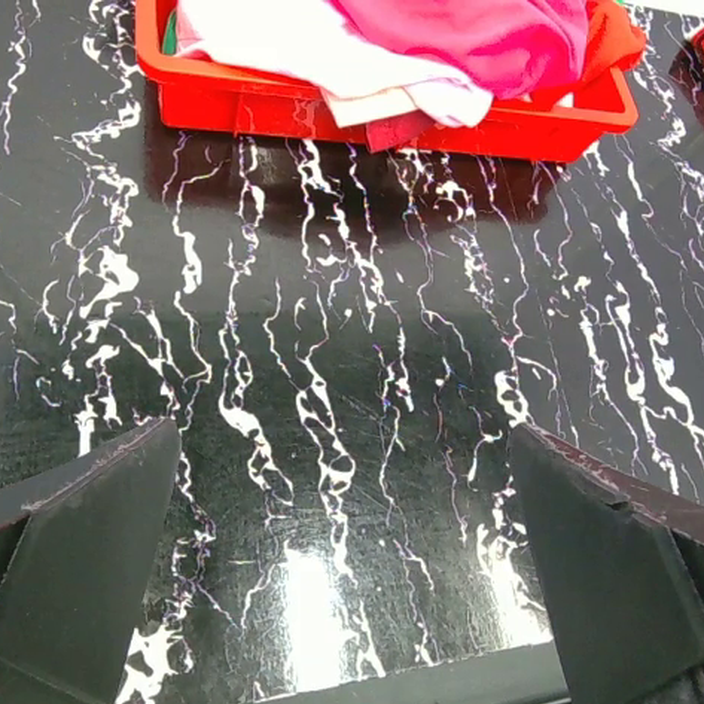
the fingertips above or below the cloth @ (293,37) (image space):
Below.
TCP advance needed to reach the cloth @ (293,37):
14.5 in.
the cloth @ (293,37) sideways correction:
Left: 1.6 in.
